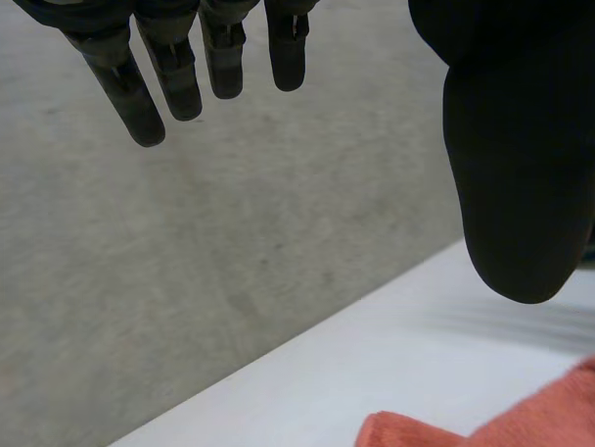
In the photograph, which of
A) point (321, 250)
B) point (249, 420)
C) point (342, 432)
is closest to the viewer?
point (342, 432)

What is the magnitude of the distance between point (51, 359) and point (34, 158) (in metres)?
0.287

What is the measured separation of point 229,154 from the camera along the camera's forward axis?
27.05 inches

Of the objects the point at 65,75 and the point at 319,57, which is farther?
the point at 319,57

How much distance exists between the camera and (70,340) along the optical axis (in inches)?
21.70

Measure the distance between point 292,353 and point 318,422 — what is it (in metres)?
0.223

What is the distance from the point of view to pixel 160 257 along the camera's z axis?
619mm

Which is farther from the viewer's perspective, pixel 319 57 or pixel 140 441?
pixel 319 57

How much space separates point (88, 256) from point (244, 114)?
0.355m

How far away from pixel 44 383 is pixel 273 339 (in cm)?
35.1

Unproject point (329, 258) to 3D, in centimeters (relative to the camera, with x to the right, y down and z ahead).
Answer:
(6.3, 6.9, 76.6)

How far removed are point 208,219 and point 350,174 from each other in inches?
12.44

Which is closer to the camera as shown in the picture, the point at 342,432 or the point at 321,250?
the point at 342,432

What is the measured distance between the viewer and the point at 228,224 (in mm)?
675

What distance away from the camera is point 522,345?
426 millimetres

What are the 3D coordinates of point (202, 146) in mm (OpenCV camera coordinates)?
(-165, -133, 664)

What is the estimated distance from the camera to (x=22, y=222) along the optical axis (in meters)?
0.536

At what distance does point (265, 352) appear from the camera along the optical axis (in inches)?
27.02

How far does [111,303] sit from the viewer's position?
579mm

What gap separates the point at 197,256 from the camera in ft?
2.118

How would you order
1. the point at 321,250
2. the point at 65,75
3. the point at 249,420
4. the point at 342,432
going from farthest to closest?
the point at 321,250
the point at 65,75
the point at 249,420
the point at 342,432

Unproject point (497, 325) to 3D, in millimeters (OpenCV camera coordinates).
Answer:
(256, 131, 486)

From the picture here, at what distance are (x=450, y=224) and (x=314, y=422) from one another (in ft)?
2.151
